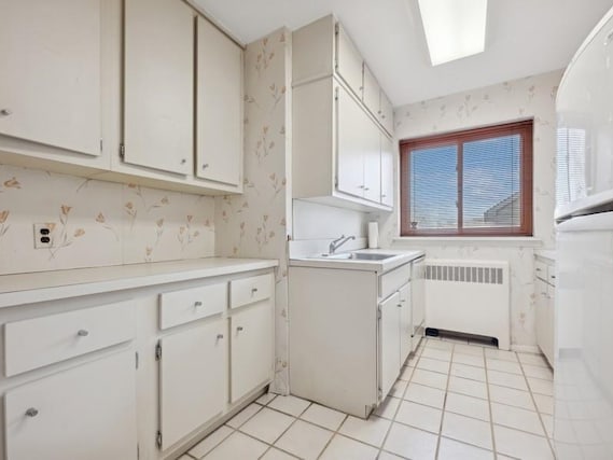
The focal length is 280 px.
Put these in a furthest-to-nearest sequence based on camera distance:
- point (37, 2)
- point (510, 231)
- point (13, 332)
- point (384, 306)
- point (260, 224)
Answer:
point (510, 231)
point (260, 224)
point (384, 306)
point (37, 2)
point (13, 332)

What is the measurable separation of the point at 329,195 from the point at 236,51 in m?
1.16

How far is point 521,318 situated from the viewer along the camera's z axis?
251 centimetres

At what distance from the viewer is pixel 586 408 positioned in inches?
31.3

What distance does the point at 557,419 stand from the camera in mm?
1075

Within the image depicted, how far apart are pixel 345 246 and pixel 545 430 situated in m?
1.73

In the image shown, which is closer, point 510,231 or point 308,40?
point 308,40

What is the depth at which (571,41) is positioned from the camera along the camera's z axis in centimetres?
203

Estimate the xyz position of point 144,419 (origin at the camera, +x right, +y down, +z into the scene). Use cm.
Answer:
(-64, 75, 114)

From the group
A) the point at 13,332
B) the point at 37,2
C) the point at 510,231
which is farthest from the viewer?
the point at 510,231

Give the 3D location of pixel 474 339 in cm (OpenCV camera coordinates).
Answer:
(162, 106, 271)

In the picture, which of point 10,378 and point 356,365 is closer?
point 10,378

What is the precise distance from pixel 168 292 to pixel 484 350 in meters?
2.61

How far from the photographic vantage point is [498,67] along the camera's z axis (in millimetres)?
2355

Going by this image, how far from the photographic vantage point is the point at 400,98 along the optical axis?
114 inches

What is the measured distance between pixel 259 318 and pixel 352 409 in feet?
2.44

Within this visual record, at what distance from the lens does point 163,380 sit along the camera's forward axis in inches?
46.9

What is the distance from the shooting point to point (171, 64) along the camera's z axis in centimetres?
150

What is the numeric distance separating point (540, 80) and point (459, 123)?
0.68 m

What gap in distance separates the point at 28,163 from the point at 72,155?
8.0 inches

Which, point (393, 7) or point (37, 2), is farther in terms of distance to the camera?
point (393, 7)

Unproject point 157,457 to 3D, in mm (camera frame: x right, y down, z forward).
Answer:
(-615, 941, 1183)

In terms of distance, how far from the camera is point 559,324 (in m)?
1.05
